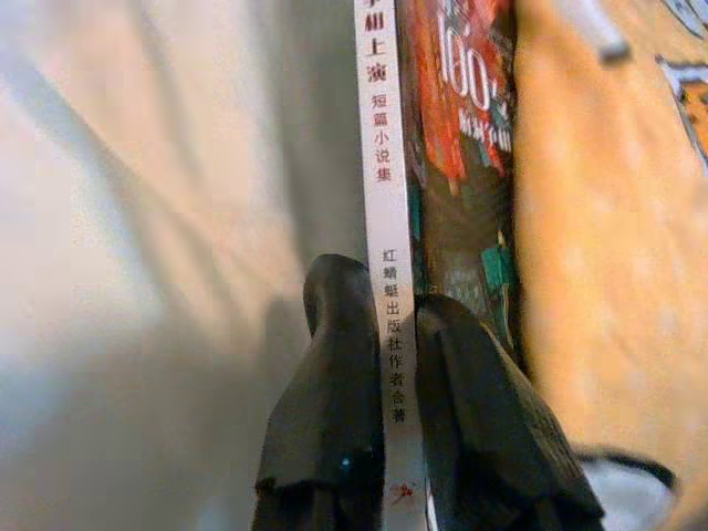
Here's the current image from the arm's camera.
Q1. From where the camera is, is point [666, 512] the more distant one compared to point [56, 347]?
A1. Yes

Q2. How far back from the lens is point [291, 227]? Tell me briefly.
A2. 131mm or so.

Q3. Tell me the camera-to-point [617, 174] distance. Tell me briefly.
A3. About 176mm.

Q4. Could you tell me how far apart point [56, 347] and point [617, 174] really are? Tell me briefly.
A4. Looks like 191mm.

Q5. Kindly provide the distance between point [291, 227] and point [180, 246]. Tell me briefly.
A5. They're about 32mm apart.

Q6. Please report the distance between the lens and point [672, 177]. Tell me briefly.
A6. I'd say 191mm.

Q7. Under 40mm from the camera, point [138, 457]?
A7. No

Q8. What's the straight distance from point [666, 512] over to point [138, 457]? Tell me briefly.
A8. That's roughly 181mm.

